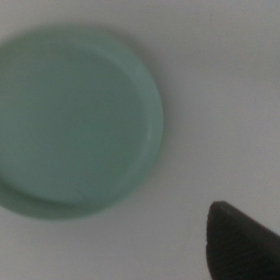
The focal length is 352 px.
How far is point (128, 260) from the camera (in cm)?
30.6
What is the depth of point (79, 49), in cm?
35.0
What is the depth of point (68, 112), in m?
0.334
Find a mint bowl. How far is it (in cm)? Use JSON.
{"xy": [58, 128], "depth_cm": 33.0}
